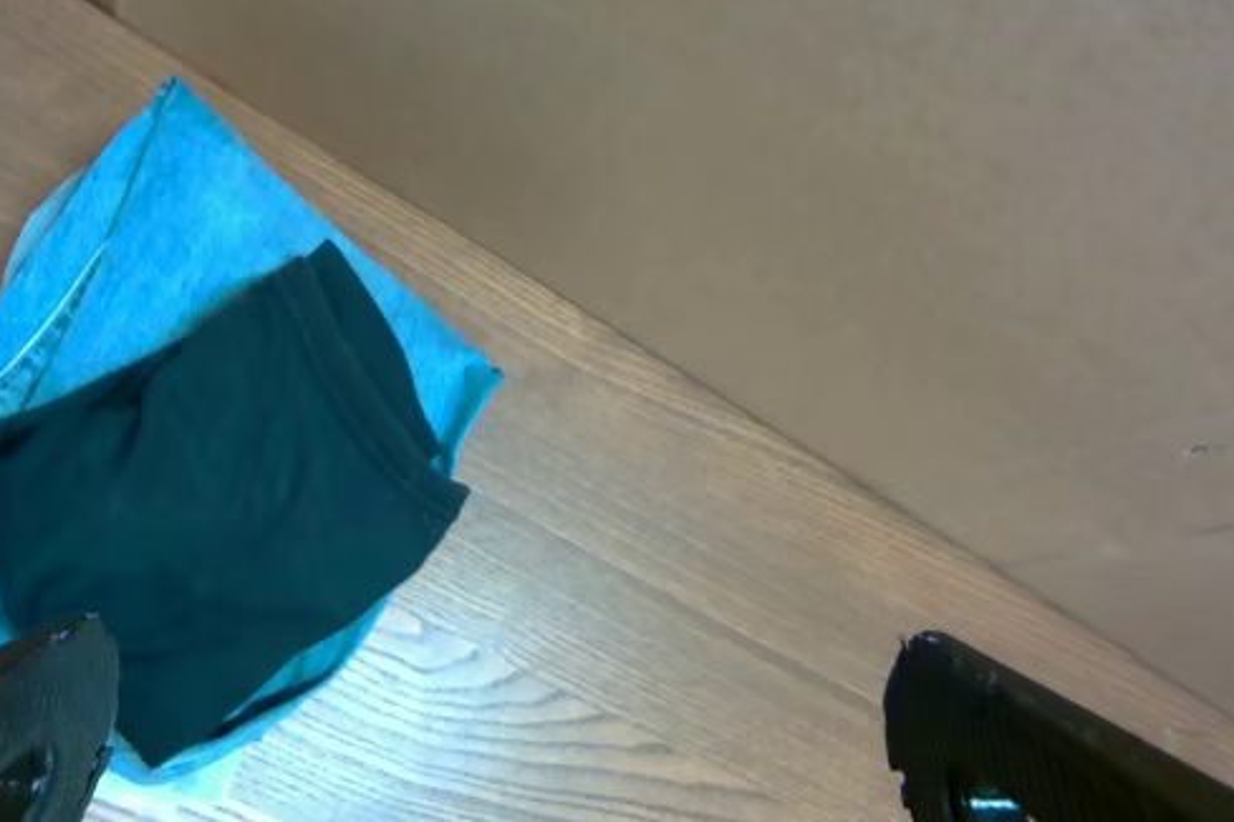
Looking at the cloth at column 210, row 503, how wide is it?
approximately 19.2 cm
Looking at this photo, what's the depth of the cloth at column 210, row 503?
approximately 33.1 cm
